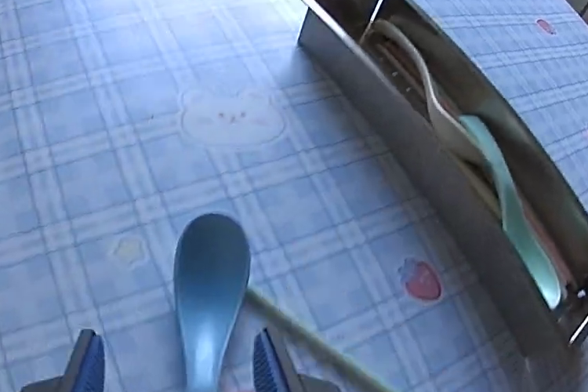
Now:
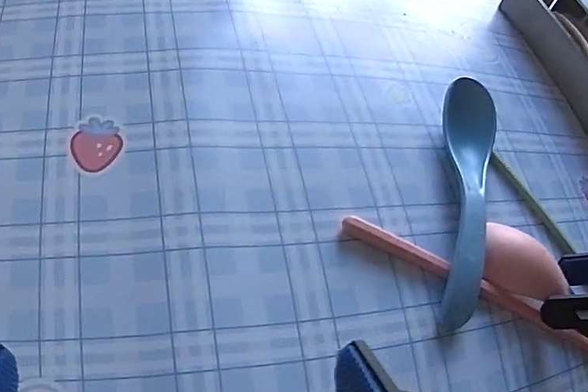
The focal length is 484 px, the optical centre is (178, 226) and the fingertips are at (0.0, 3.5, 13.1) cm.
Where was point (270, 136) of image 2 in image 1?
out of view
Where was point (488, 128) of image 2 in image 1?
[234, 274]
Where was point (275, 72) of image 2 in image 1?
out of view
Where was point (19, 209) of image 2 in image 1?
out of view
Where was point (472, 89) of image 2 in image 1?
[210, 230]
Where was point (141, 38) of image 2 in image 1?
out of view
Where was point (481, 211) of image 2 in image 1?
[217, 388]
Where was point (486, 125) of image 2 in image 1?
[231, 273]
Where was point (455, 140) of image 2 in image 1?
[187, 309]
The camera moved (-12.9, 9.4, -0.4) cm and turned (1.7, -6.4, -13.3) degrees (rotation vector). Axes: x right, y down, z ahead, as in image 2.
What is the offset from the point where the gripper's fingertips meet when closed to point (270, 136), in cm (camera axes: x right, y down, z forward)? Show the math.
In image 1: out of view, so can't triangulate
Depth ≈ 23.1 cm
Right of the camera ≈ 4.5 cm
Down from the camera ≈ -4.4 cm
From the fingertips = (right, down, depth) - fingertips = (4.5, -4.4, 23.1) - (0.0, 3.5, 13.1) = (4.5, -7.9, 10.0) cm
Between the fingers? no
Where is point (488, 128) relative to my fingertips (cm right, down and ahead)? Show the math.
In image 1: (234, 274)
Lens distortion: too large to triangulate
Depth ≈ 23.0 cm
Right of the camera ≈ 17.6 cm
Down from the camera ≈ -5.6 cm
From the fingertips = (right, down, depth) - fingertips = (17.6, -5.6, 23.0) - (0.0, 3.5, 13.1) = (17.6, -9.1, 9.9) cm
Between the fingers? no
